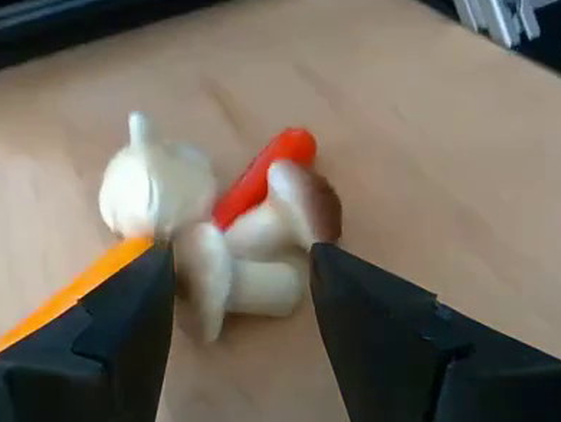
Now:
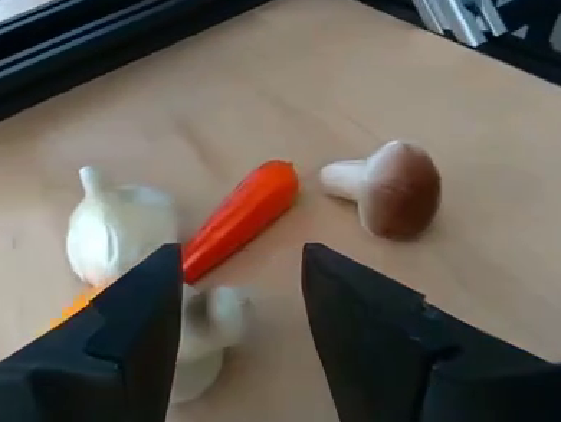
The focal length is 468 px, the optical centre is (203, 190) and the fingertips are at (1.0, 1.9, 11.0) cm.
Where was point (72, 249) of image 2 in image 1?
[106, 198]
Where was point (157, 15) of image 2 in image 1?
out of view
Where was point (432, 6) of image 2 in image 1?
[471, 2]
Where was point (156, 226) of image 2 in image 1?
[194, 183]
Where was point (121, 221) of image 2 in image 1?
[163, 173]
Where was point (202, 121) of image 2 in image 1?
[232, 84]
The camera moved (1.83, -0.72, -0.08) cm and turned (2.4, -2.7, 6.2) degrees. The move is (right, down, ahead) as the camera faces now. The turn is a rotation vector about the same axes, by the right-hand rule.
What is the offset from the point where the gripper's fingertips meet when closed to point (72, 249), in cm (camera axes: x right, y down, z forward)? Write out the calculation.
Match in image 1: (106, 198)
Lens distortion: small
With the camera's turn undone = (106, 198) rotated by (-2.4, 2.7, -6.2) degrees = (131, 227)
Disparity in x = 131 - 72 = 59 px
Pixels from centre = 131 - 203 = -72 px
Depth = (focal length * move right - pixels from centre * move ahead) / disparity = (468 * 1.83 - (-72) * (-0.08)) / 59 = (856.44 - 5.76) / 59 = 850.68 / 59 = 14.4 cm
Right of the camera = (x - centre x) * depth / focal length = (72 - 203) * 14.4 / 468 = -4.0 cm
Down from the camera = (y - centre y) * depth / focal length = (249 - 190) * 14.4 / 468 = 1.8 cm
Offset = (right, down, depth) - fingertips = (-4.0, 1.8, 14.4) - (1.0, 1.9, 11.0) = (-5.0, -0.1, 3.4) cm
Is that point where the fingertips would close? no
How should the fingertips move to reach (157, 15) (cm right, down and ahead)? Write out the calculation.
Match in image 1: out of view, so can't triangulate
Estimated depth ≈ 24.2 cm
Right of the camera = (x - centre x) * depth / focal length = (157 - 203) * 24.2 / 468 = -2.4 cm
Down from the camera = (y - centre y) * depth / focal length = (15 - 190) * 24.2 / 468 = -9.0 cm
Offset = (right, down, depth) - fingertips = (-2.4, -9.0, 24.2) - (1.0, 1.9, 11.0) = (-3.4, -10.9, 13.2) cm
Is that point where the fingertips would close? no
